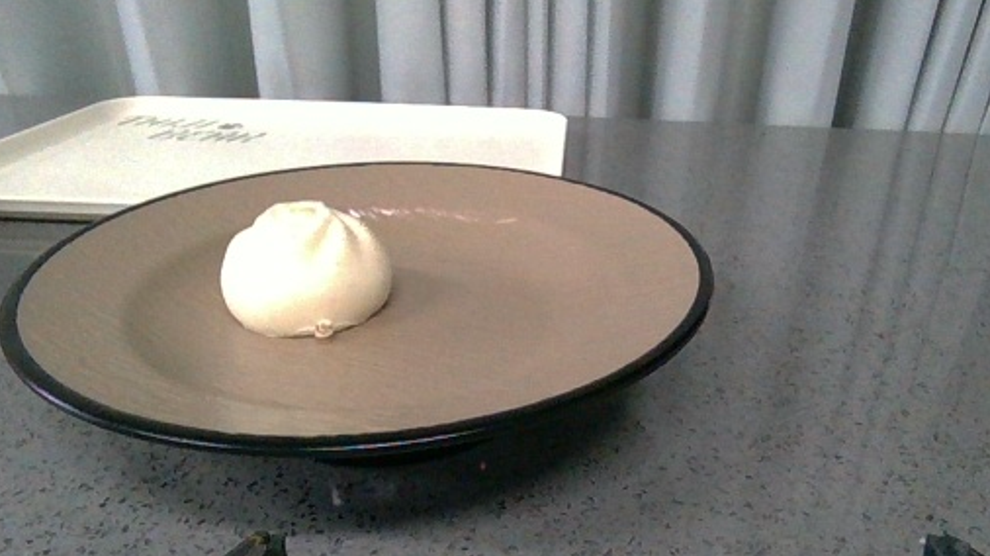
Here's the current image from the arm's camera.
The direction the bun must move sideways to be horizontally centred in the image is right.
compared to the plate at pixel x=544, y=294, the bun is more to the left in this shot.
